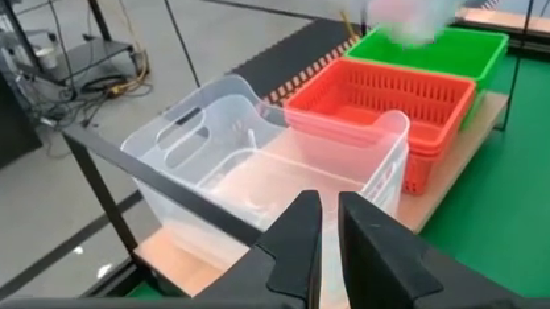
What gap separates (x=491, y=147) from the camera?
50.3cm

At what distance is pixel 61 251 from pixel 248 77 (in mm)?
1510

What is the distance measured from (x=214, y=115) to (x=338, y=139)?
0.122 m

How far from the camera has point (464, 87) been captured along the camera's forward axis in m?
0.403

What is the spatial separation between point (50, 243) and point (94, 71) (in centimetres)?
165.2

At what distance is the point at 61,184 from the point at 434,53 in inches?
81.12

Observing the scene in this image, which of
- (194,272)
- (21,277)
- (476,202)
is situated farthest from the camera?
(21,277)

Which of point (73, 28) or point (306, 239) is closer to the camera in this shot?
point (306, 239)

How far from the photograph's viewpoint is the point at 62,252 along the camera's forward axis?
5.748 ft

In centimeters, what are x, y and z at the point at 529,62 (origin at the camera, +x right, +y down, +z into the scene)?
(39.7, -14.3, 64.2)

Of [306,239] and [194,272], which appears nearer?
[306,239]

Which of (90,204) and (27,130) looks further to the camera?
(27,130)

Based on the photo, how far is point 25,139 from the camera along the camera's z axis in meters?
2.388

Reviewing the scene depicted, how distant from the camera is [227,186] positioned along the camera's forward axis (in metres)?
0.437

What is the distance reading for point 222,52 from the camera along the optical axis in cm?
312.5

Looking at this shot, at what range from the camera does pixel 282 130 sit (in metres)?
0.426

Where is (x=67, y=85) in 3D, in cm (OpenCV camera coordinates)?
(-136.8, -46.0, 284.1)

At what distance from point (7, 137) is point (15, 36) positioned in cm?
113.5

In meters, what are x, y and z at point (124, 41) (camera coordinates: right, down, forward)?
(-1.209, -0.910, 3.437)

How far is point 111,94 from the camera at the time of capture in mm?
2849

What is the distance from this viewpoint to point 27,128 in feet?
7.796

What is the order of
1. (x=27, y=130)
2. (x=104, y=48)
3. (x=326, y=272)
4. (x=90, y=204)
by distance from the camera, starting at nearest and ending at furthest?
(x=326, y=272), (x=90, y=204), (x=27, y=130), (x=104, y=48)

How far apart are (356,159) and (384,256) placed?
12.50 inches
